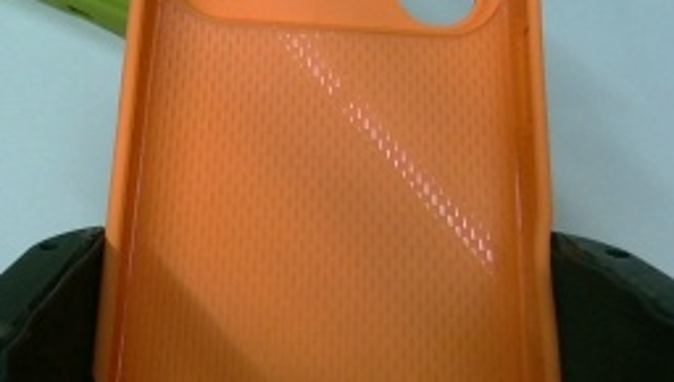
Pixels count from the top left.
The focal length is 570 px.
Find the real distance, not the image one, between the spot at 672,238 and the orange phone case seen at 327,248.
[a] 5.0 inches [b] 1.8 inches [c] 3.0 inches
[a]

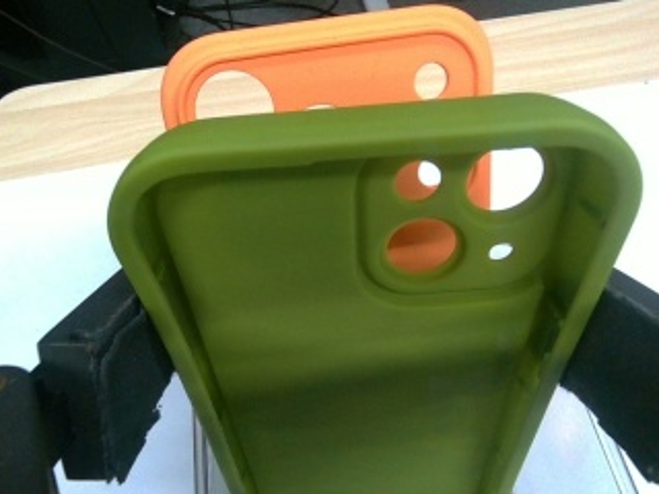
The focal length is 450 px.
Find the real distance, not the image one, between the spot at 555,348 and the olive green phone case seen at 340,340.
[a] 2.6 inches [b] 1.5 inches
[b]

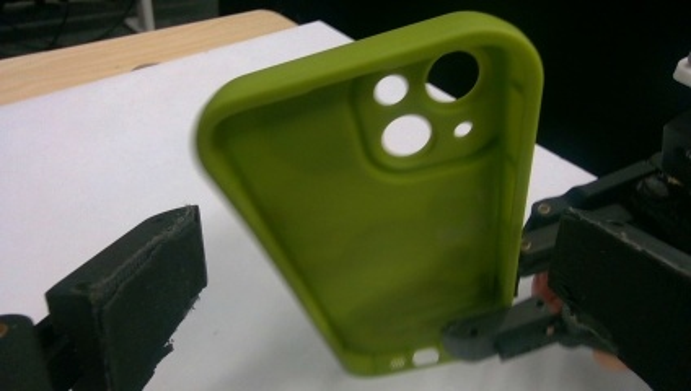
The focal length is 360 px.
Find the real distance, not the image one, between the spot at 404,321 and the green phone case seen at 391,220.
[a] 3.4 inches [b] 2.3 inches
[b]

